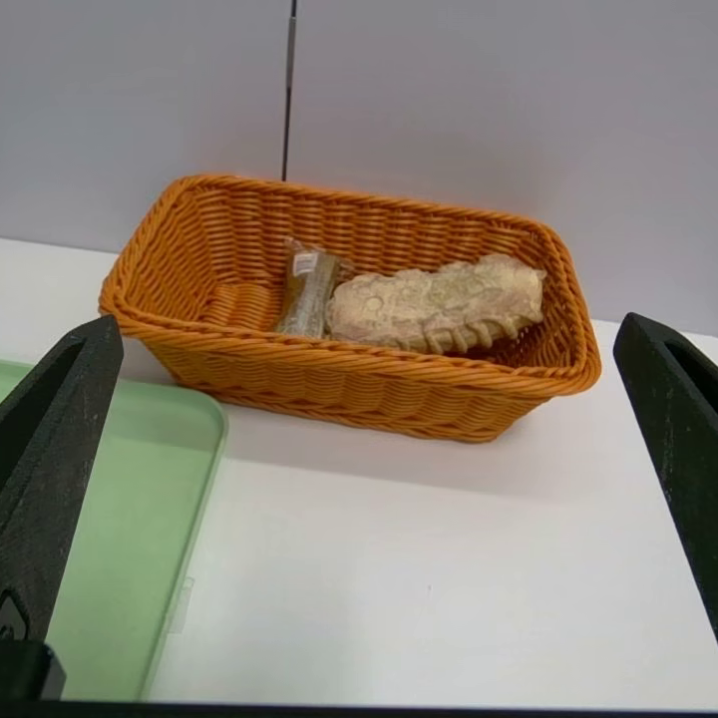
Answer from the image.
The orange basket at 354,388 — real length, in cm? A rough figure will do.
29 centimeters.
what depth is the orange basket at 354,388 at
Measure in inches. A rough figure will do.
15 inches.
